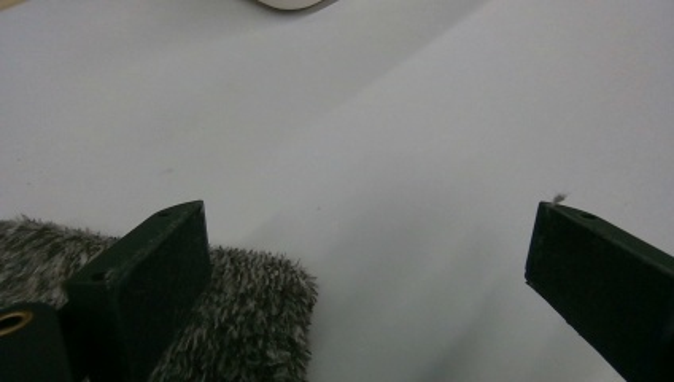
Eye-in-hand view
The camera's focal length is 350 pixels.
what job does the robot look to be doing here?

Possibly picking up the fuzzy fabric

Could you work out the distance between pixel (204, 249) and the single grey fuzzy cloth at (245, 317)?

0.029 meters

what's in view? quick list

Two black gripper fingers, a fuzzy grey fabric item, a pale tabletop-like surface and the edge of a rounded light object at the top.

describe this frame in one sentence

A wrist camera looks down at a pale, smooth surface with a fuzzy dark grey piece of fabric at lower left, black gripper fingers on both sides and part of a rounded object at the top edge.

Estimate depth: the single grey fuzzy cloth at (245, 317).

0.105 meters

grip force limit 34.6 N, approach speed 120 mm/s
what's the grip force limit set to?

34.6 N

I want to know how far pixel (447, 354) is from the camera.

0.123 meters

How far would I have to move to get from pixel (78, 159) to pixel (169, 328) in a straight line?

0.162 meters

